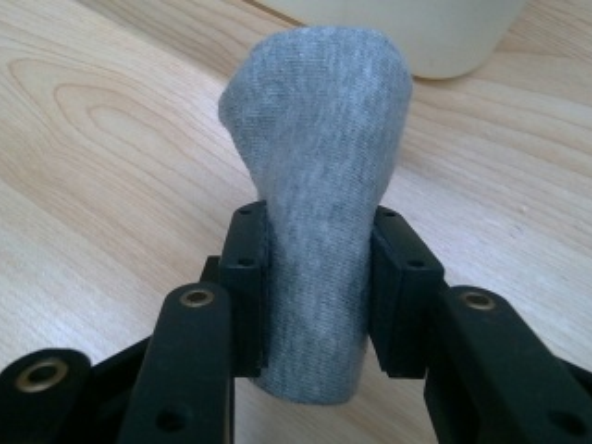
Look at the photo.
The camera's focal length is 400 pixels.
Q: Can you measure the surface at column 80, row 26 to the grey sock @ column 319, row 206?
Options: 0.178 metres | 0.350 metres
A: 0.178 metres
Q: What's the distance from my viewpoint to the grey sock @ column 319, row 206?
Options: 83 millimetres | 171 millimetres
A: 83 millimetres
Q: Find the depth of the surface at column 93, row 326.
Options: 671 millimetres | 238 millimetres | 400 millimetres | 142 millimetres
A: 142 millimetres
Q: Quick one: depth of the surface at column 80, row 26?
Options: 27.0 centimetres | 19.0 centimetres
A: 19.0 centimetres
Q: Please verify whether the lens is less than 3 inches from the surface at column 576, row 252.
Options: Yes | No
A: No
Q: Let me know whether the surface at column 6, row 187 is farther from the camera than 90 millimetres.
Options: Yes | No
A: Yes
